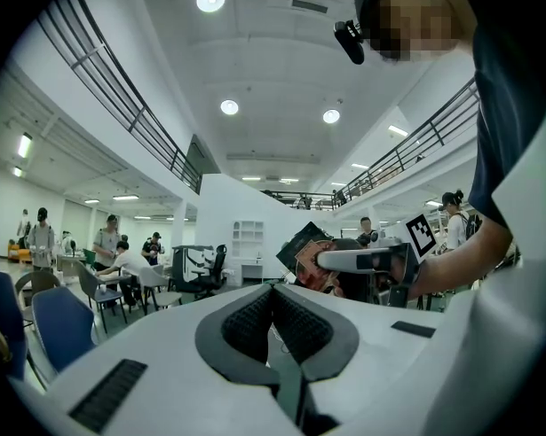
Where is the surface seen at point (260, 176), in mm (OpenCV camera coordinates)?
(-864, -2894, 9164)

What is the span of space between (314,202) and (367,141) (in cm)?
414.4

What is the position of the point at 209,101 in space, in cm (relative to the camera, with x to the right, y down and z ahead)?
(-230.1, -426.8, 372.7)

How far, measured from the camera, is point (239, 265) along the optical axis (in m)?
3.993

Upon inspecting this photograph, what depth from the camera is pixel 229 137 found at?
5.725 m

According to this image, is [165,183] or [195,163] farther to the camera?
[195,163]

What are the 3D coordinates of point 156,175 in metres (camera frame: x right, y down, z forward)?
(-2.645, -0.978, 2.433)

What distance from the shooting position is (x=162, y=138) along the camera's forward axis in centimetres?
253.7

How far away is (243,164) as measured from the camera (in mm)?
7826

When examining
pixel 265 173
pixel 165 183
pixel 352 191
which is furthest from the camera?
pixel 265 173

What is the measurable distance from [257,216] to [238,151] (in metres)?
4.249

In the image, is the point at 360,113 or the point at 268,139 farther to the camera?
the point at 268,139

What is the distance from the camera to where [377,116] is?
3.545 meters

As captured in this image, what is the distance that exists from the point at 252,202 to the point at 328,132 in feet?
15.107

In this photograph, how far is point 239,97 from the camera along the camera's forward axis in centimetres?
376.3

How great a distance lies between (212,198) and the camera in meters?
4.744

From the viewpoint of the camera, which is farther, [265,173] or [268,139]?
[265,173]

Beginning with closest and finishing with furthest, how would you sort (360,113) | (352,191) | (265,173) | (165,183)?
(165,183)
(360,113)
(352,191)
(265,173)

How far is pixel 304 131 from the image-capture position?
5353 millimetres

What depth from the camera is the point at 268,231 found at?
477.4 centimetres

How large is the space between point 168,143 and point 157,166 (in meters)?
1.159

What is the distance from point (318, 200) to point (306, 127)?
12.972 ft

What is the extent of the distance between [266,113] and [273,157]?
109.44 inches
